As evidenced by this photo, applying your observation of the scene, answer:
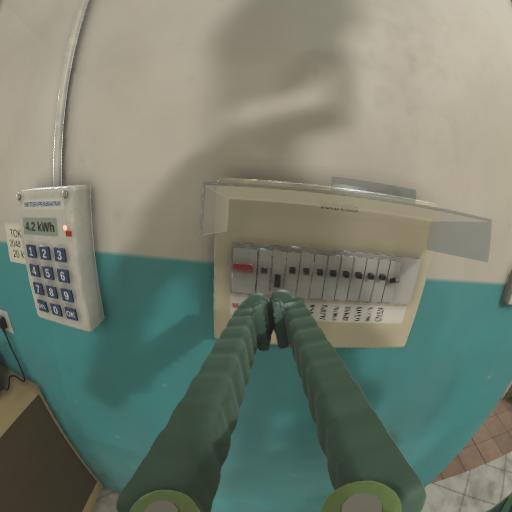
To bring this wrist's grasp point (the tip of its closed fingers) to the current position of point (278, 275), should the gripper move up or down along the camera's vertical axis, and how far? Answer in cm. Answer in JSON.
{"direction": "up", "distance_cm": 2.7}

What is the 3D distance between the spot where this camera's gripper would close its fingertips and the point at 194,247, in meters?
0.243

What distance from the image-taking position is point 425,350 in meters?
0.464

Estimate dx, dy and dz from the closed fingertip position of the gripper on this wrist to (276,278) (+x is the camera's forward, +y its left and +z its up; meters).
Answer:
(0.109, -0.013, 0.023)

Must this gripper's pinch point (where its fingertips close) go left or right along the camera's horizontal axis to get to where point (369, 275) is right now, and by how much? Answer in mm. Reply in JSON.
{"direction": "right", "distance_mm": 137}

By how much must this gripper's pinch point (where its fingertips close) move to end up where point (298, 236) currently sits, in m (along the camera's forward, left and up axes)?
(0.112, -0.042, 0.077)

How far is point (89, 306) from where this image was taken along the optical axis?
16.96 inches

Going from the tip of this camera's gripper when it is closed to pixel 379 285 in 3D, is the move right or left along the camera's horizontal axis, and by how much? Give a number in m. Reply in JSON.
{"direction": "right", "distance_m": 0.158}

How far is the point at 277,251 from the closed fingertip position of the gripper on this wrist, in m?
0.123

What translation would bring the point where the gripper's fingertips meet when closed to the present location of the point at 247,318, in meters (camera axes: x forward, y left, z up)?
(-0.039, 0.020, 0.007)

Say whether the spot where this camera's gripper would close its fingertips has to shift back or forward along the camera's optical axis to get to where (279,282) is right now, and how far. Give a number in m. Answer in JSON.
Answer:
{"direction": "forward", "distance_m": 0.104}

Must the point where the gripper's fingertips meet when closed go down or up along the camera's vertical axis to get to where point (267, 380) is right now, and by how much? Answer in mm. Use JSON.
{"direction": "down", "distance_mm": 204}

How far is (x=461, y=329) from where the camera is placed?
0.445 metres

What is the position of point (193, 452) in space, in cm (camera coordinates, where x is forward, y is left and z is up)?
(6.6, 2.0, -6.2)

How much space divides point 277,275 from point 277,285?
0.015m

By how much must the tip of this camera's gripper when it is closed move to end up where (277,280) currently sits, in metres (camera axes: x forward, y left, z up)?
(0.107, -0.014, 0.021)

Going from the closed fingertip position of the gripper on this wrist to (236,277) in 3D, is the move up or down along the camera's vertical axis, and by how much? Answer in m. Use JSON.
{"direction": "up", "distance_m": 0.024}

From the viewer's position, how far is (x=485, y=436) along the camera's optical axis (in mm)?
1063
